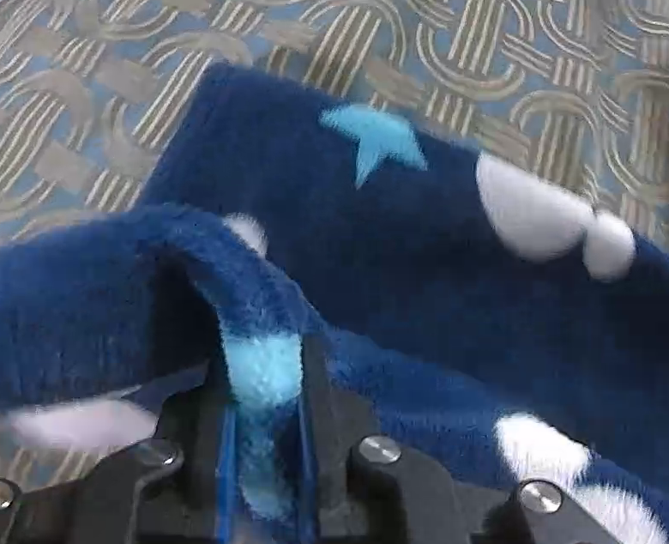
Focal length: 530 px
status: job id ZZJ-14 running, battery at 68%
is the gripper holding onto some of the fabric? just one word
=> yes
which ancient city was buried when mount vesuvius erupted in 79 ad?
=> pompeii, along with herculaneum
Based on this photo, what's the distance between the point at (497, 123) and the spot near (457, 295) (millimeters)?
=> 119
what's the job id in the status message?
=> the job id is ZZJ-14.
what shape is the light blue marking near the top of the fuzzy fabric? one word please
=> star
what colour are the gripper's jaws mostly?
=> the gripper's jaws are mostly black.
